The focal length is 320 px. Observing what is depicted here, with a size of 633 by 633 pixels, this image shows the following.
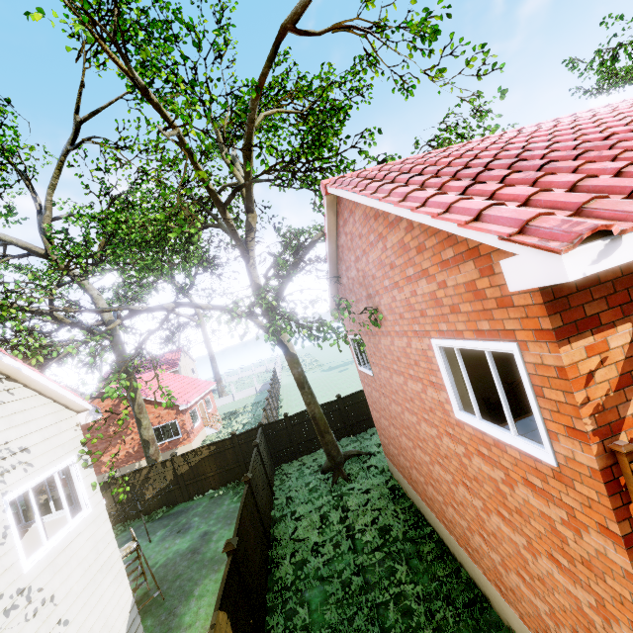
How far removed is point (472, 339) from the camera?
4.26 meters

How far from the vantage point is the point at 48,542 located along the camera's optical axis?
6328 mm

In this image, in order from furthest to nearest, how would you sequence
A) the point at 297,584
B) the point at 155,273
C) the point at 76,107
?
the point at 76,107 → the point at 155,273 → the point at 297,584

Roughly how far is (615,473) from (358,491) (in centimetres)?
1082

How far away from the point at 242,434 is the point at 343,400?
571 centimetres

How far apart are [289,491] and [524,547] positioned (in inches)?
440

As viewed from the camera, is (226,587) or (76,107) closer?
(226,587)

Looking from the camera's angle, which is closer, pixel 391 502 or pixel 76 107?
pixel 391 502

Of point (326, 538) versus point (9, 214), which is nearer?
point (326, 538)

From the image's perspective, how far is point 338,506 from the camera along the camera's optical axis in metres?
11.7

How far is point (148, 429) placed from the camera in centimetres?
1950

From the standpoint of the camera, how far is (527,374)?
343 centimetres

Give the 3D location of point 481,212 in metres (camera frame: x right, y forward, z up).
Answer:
(1.64, 3.15, 1.04)

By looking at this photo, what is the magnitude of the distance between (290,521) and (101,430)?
19.8 metres

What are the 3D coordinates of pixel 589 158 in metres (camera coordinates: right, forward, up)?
(3.51, 4.06, 2.02)

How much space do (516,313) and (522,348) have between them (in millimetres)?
405

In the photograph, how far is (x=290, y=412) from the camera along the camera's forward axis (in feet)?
89.0

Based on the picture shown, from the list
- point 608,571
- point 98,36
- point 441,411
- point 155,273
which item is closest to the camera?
point 608,571

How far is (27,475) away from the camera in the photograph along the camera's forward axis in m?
6.30

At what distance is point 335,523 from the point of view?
35.3 feet

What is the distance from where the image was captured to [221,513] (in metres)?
13.9

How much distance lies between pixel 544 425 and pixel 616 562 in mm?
1323

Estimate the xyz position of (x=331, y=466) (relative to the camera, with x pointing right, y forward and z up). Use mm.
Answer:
(661, 13648, -6462)
